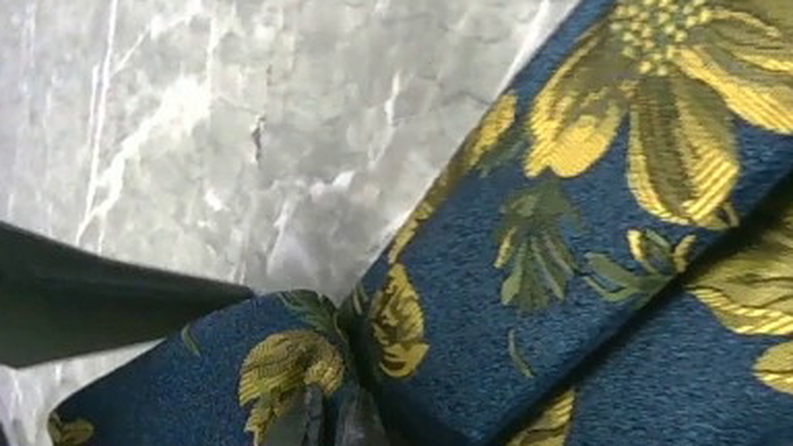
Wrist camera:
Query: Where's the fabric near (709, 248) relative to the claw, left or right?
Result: Right
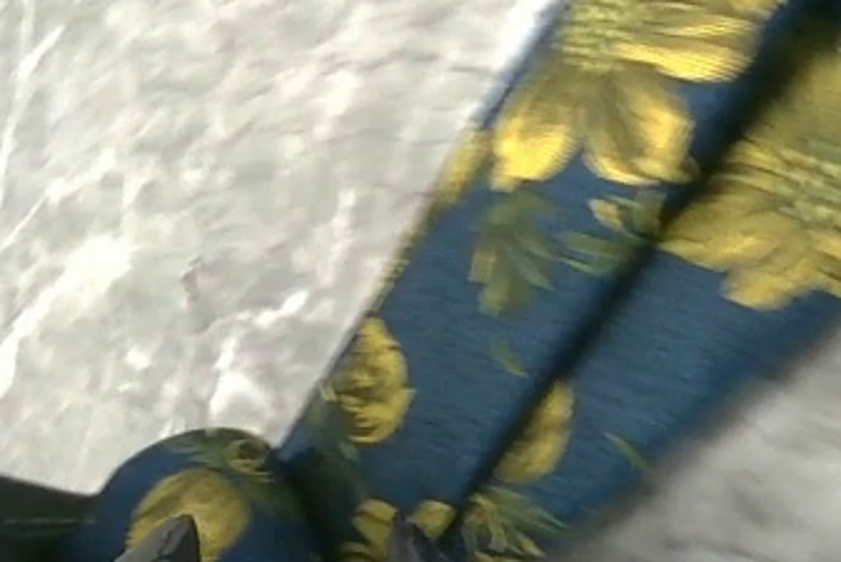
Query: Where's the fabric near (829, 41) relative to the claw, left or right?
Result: Right
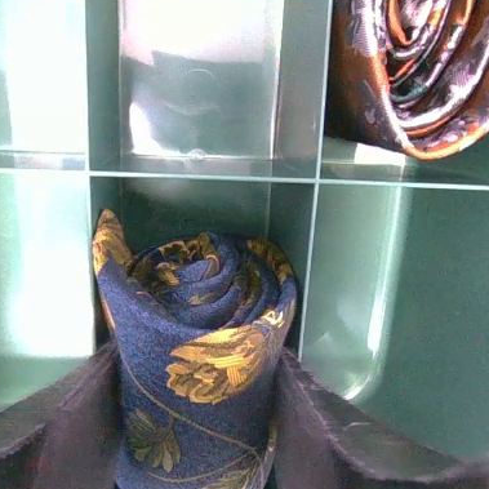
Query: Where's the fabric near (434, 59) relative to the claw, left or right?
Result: Right
